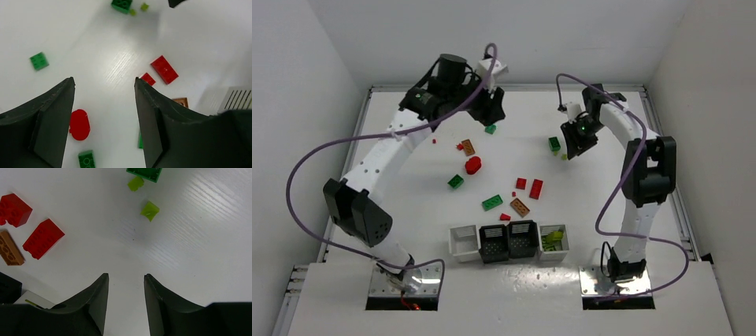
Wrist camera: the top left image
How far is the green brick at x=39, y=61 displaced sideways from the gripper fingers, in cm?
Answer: Left by 15.9 centimetres.
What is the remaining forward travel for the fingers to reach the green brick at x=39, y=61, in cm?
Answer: 19.2 centimetres.
